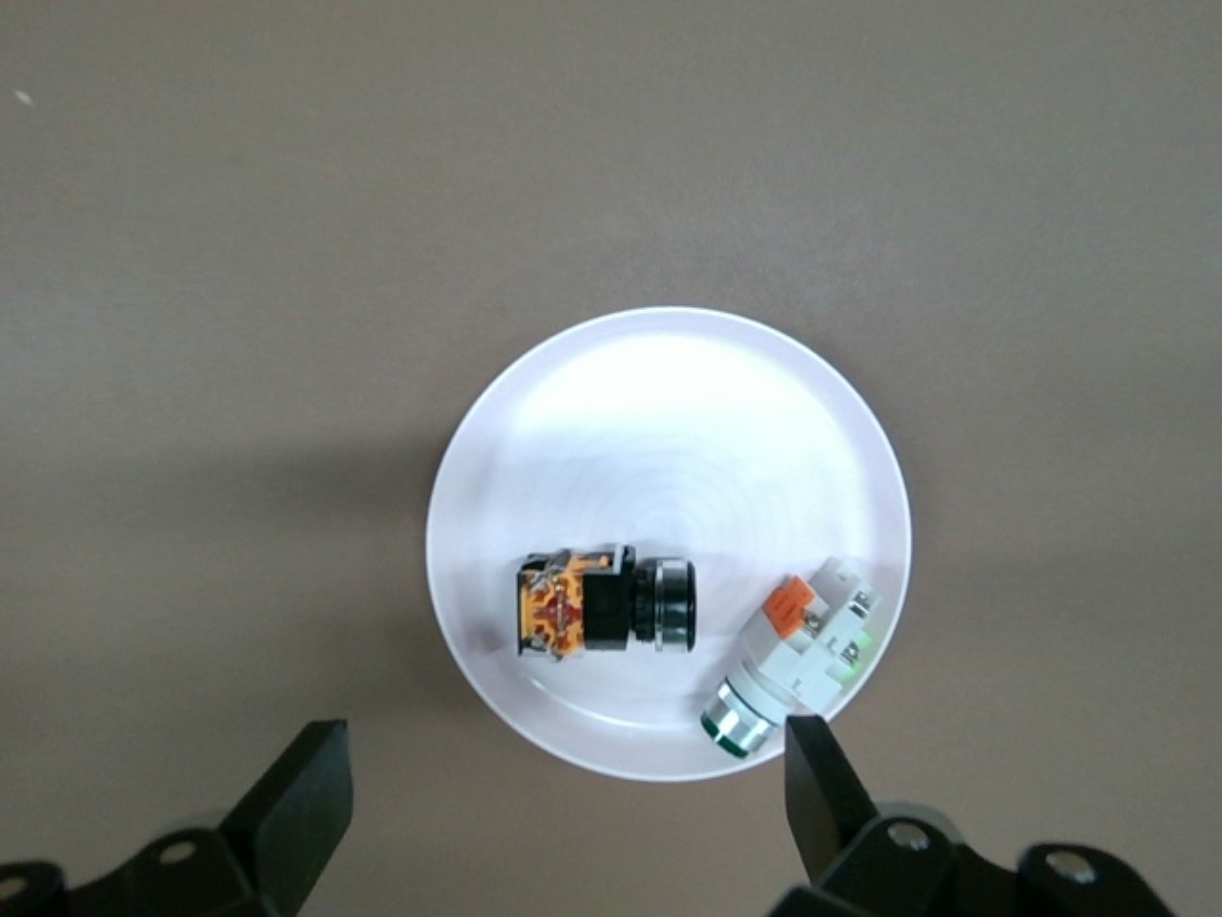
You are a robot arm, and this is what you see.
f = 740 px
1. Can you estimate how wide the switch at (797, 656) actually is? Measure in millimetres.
41 mm
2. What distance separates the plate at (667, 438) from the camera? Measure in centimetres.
29.3 cm
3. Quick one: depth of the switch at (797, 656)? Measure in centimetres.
26.7 cm
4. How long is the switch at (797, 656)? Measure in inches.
3.3 in
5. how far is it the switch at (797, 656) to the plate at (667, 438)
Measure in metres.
0.095 m
